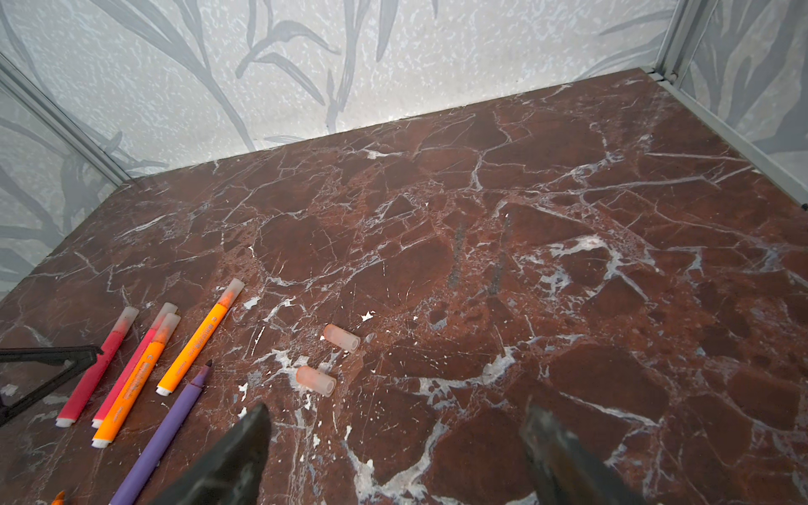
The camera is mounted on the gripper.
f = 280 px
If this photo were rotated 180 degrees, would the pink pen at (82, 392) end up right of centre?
yes
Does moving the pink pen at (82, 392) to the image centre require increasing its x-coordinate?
yes
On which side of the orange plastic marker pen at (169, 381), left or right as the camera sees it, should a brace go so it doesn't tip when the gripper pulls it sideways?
right
